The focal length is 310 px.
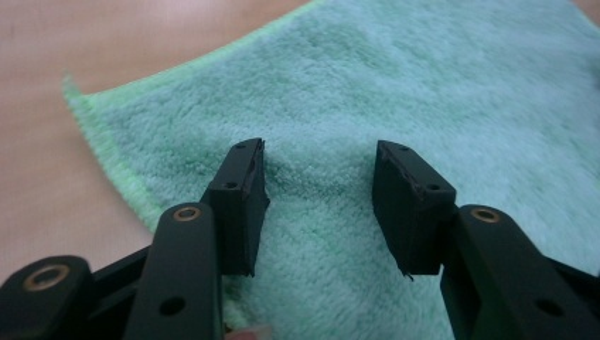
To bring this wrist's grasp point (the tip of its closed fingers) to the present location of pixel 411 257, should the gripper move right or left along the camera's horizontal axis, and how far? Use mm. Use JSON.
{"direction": "right", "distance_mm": 17}

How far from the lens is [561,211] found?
0.363 feet

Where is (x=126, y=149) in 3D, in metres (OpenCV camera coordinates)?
(-0.054, -0.007, 0.096)

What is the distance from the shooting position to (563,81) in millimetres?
154

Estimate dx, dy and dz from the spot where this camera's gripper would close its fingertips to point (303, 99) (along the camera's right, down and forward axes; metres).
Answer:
(-0.009, -0.028, 0.002)

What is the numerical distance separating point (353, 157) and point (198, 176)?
50 millimetres

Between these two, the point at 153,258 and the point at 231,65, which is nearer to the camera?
the point at 153,258

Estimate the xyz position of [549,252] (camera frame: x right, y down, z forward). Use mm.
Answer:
(84, 28, 102)

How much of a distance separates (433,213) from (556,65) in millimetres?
149

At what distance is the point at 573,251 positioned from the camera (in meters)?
0.104

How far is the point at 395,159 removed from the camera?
88 millimetres

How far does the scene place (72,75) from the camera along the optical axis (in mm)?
118

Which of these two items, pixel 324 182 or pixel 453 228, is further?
pixel 324 182

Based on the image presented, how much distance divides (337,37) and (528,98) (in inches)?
3.69

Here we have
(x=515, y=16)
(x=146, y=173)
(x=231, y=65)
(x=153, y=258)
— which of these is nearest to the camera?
(x=153, y=258)

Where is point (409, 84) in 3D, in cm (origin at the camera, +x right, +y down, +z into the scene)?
(4.6, -3.6, 12.8)

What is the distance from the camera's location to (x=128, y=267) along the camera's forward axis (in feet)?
0.218

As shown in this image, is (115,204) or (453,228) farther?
(115,204)

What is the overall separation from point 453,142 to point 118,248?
123 mm

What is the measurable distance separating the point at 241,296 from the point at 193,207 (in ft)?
0.099

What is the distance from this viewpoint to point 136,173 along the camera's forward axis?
9.3 cm

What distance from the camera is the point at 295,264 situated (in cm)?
8.9

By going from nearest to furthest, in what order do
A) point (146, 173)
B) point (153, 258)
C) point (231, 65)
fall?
1. point (153, 258)
2. point (146, 173)
3. point (231, 65)

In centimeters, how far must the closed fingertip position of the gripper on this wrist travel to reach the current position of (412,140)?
3.4

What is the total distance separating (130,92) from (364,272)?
95mm

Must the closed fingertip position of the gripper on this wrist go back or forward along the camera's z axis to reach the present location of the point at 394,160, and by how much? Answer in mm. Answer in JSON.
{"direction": "back", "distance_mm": 24}

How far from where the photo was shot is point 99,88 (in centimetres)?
11.8
